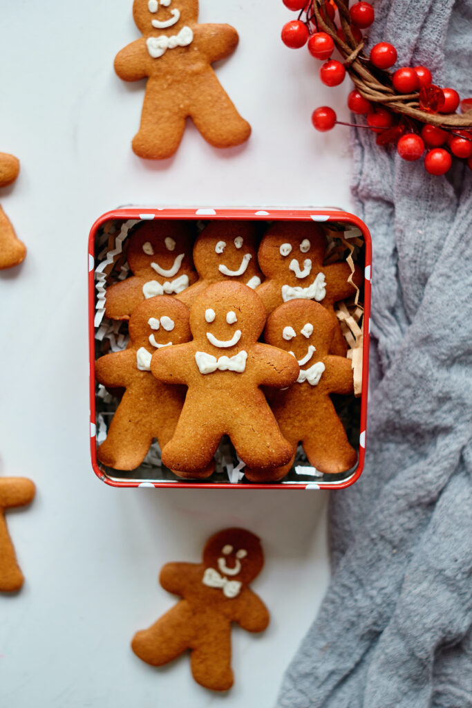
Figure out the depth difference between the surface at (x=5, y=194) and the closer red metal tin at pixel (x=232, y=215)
79 millimetres
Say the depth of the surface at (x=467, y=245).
535 millimetres
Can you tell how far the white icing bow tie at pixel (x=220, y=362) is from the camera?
475 millimetres
